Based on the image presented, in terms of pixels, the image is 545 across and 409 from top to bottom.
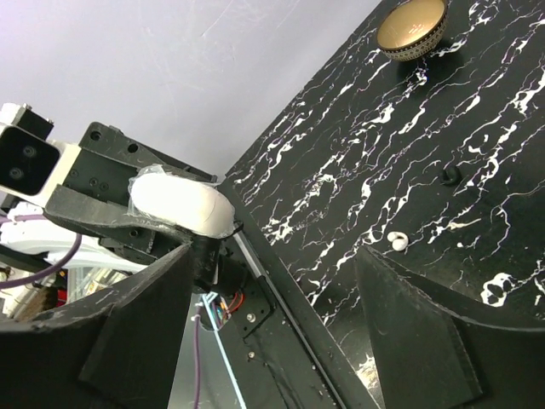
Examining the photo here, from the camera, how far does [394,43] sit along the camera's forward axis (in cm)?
53.6

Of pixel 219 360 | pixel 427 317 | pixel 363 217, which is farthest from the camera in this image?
pixel 219 360

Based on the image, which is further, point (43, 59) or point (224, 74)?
point (224, 74)

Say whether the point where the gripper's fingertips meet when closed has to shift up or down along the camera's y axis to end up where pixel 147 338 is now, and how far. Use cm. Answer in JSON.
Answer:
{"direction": "down", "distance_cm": 1.9}

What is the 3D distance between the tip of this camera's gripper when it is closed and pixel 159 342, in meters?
0.061

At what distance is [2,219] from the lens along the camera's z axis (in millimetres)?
445

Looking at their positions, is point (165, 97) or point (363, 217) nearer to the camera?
point (363, 217)

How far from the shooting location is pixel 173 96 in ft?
2.189

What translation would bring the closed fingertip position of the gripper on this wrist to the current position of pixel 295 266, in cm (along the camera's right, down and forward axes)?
(3.3, 7.2, 37.8)

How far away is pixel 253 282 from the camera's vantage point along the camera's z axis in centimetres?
55.4

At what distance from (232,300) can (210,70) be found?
1.472ft

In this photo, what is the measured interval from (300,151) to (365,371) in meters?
0.395

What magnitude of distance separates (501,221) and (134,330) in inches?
16.23

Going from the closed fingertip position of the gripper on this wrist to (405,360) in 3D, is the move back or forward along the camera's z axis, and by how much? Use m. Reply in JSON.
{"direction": "back", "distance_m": 0.058}

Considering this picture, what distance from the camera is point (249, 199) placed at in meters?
0.671

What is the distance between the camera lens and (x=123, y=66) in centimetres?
60.1

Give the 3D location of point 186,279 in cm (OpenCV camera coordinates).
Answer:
(-3.7, 2.9, 13.7)

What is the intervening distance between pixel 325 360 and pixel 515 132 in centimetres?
37.5

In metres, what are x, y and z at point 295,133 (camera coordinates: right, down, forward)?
(0.039, -0.151, 0.673)

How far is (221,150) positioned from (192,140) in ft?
0.241

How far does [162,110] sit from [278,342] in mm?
496

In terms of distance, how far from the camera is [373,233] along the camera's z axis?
0.470 metres

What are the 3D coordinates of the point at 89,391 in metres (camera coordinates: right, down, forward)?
(-0.039, 0.038, 0.069)

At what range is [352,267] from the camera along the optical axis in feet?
1.532

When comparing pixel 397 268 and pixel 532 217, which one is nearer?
pixel 397 268

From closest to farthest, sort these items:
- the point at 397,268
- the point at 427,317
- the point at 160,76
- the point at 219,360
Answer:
the point at 427,317 < the point at 397,268 < the point at 219,360 < the point at 160,76

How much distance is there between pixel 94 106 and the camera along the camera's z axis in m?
0.618
